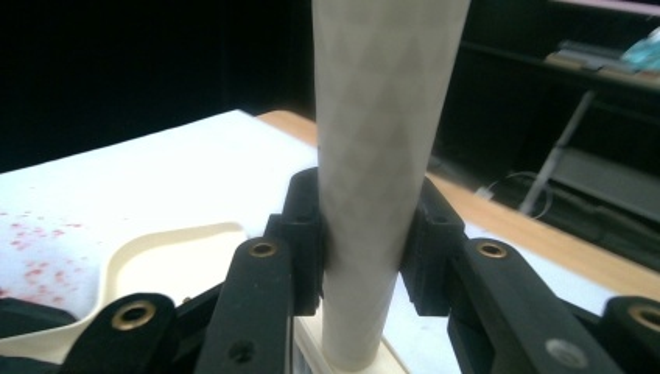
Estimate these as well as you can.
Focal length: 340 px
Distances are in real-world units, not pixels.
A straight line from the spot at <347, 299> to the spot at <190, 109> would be 50.3 inches long.
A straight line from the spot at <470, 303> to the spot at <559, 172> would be 65.5 inches long.
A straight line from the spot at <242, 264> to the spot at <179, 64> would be 48.7 inches long.
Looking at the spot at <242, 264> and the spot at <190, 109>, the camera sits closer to the spot at <242, 264>.
